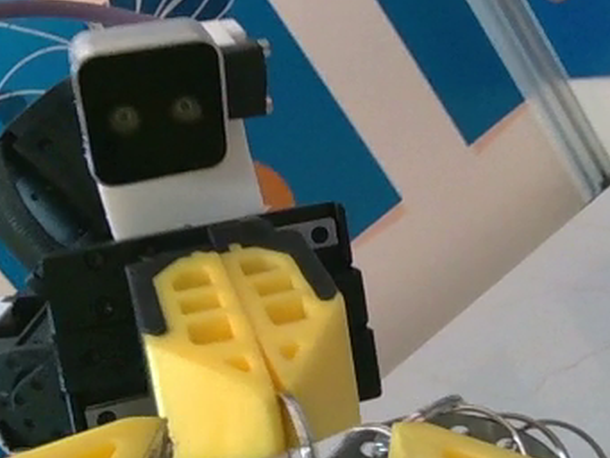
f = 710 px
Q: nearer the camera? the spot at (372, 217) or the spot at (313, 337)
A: the spot at (313, 337)
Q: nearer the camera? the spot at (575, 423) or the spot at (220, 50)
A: the spot at (220, 50)
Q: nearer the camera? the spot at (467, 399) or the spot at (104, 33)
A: the spot at (104, 33)
